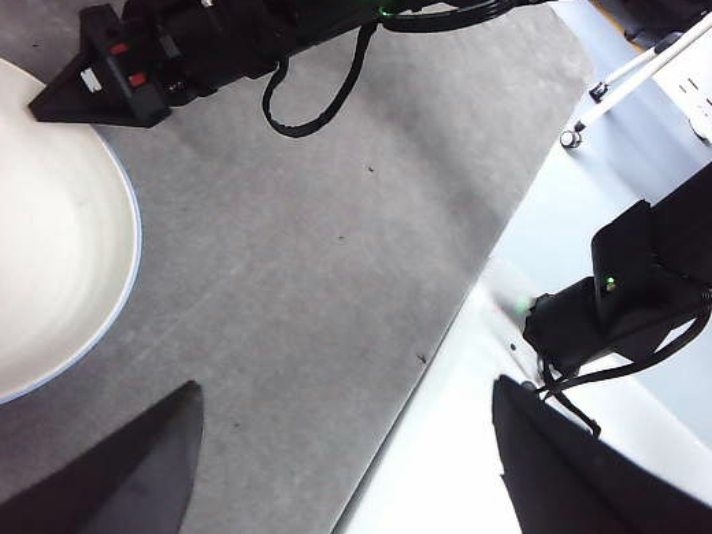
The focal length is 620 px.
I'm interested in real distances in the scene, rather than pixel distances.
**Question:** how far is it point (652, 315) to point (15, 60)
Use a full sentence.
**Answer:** A straight line from point (652, 315) to point (15, 60) would be 42.4 cm long.

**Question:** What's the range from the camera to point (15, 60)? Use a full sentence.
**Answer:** From where the picture was taken, point (15, 60) is about 36.5 cm away.

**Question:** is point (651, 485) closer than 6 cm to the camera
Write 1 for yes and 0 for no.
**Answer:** 0

